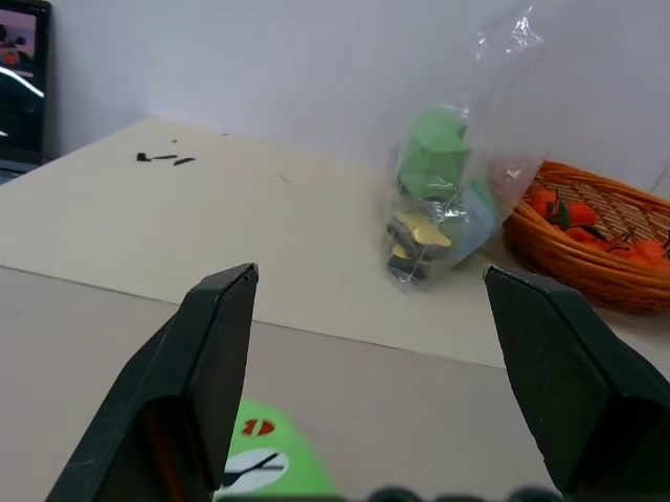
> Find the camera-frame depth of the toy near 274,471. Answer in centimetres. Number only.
17.0
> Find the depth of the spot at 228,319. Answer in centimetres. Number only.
7.8
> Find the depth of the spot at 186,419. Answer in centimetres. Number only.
6.1
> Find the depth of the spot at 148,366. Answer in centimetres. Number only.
6.4
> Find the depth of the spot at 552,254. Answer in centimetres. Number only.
42.0
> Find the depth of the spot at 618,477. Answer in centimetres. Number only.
6.4
